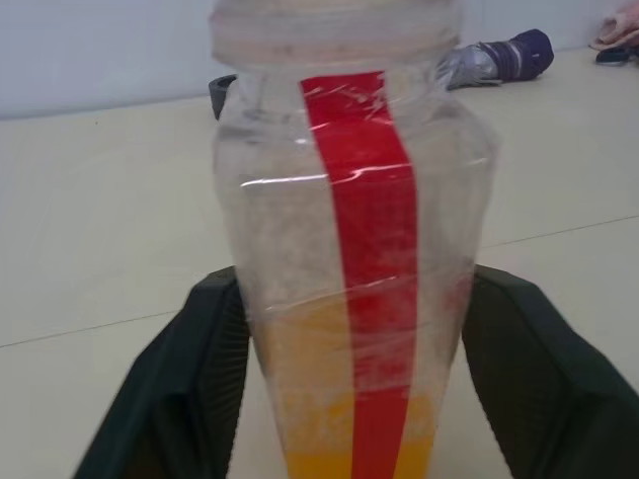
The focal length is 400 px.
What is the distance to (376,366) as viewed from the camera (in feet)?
0.230

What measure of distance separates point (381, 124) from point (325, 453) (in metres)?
0.064

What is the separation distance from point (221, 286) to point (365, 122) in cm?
4.0

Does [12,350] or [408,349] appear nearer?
[408,349]

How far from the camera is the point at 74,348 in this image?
19.4 centimetres

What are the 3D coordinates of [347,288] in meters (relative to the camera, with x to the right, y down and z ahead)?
(0.005, 0.008, 0.065)

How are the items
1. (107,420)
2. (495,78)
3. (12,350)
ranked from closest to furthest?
(107,420), (12,350), (495,78)

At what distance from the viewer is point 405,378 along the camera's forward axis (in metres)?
0.073

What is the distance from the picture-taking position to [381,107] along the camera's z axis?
0.068 meters

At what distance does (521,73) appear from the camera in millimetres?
472

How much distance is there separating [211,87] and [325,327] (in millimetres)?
403

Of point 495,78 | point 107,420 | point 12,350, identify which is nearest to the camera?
point 107,420

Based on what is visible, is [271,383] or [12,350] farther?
[12,350]

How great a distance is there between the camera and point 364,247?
0.206ft

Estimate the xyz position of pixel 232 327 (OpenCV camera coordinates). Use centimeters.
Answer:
(-1.5, 1.6, 7.0)

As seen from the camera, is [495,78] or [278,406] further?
[495,78]

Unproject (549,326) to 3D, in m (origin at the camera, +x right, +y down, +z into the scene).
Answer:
(0.038, 0.014, 0.065)

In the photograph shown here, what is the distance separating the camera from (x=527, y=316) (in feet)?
0.220

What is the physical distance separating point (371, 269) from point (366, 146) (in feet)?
0.064

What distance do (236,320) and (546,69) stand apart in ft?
1.794

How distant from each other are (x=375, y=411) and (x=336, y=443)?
11 mm

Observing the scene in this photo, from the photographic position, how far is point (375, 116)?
0.067 meters

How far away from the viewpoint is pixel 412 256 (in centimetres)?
6.5
